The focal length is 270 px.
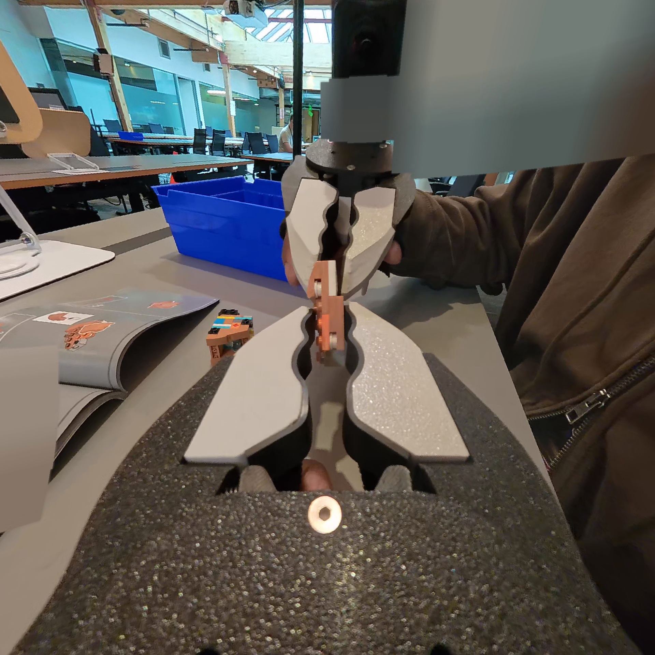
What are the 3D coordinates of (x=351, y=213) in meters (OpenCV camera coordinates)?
(0.016, -0.076, 0.184)

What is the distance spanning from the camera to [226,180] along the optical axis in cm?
53.6

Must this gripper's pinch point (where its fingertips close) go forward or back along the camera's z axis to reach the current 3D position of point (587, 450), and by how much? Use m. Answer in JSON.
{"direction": "forward", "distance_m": 0.048}

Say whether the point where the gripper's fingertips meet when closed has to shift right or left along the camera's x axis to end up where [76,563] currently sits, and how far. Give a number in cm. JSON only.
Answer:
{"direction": "left", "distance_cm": 4.3}

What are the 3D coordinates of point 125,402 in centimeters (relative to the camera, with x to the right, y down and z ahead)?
(-15.7, 5.8, 21.4)

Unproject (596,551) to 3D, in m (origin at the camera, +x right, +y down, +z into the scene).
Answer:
(0.165, 0.137, 0.169)

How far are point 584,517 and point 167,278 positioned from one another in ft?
1.607

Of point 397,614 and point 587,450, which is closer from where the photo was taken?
point 397,614

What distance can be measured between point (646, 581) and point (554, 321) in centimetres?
18.0

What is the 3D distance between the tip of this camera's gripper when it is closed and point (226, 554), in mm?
111

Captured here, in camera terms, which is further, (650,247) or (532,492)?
(650,247)

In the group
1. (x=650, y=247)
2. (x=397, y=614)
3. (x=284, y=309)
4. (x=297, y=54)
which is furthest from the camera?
(x=297, y=54)

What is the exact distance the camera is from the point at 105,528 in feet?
0.169

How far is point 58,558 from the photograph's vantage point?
0.445ft

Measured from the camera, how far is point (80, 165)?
158.6 centimetres

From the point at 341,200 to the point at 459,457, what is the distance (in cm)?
20.1

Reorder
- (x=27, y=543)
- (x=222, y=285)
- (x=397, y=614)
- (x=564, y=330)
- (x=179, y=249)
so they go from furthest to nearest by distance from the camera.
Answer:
(x=179, y=249) > (x=222, y=285) > (x=564, y=330) > (x=27, y=543) > (x=397, y=614)

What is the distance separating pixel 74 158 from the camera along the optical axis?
1.566 meters

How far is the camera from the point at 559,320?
0.247 m

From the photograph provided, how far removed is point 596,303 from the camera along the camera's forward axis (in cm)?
21.6

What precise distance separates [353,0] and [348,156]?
7.4 centimetres

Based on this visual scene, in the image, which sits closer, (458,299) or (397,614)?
(397,614)

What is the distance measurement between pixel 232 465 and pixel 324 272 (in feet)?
0.281

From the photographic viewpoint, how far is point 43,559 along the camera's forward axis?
13.5 centimetres

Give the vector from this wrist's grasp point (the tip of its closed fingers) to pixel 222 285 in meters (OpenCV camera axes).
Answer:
(-0.147, -0.050, 0.244)

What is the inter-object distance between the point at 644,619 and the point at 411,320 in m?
0.267

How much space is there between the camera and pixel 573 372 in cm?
22.1
